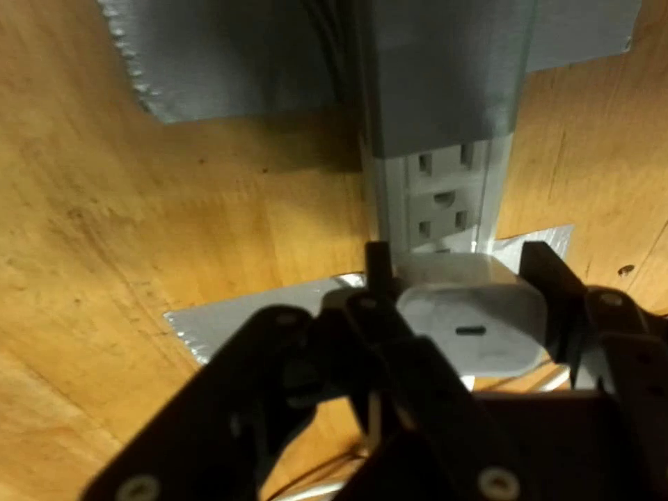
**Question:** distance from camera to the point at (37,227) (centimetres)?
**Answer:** Around 18.1 centimetres

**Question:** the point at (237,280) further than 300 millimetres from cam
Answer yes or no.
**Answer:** No

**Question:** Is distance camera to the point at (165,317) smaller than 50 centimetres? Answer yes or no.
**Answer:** Yes

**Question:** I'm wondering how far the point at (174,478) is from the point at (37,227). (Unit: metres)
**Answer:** Around 0.136 metres

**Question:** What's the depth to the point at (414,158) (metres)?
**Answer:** Around 0.146 metres

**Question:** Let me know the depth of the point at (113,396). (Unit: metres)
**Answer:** Around 0.273 metres

